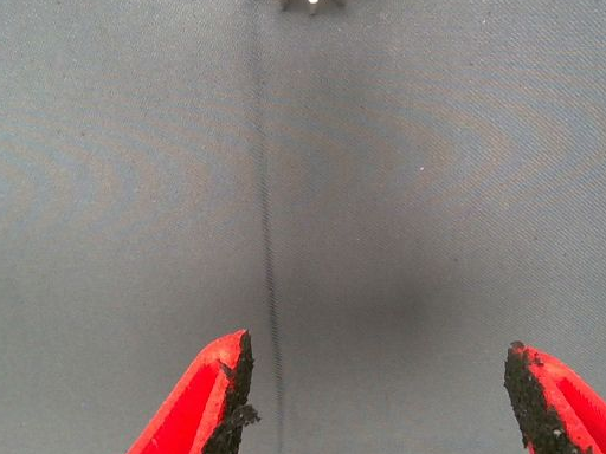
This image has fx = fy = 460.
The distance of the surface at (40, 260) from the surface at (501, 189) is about 18.6 centimeters.
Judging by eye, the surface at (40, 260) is 19.1 centimeters from the camera.
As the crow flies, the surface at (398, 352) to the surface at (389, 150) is 9.1 centimeters.
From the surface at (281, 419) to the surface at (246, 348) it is 14.2 centimeters.
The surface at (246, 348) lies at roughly 9.0 centimeters from the camera.
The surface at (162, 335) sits 20.1 centimeters from the camera.
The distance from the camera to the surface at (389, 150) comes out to 17.5 centimeters.
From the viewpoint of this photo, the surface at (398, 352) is 20.3 centimeters away.
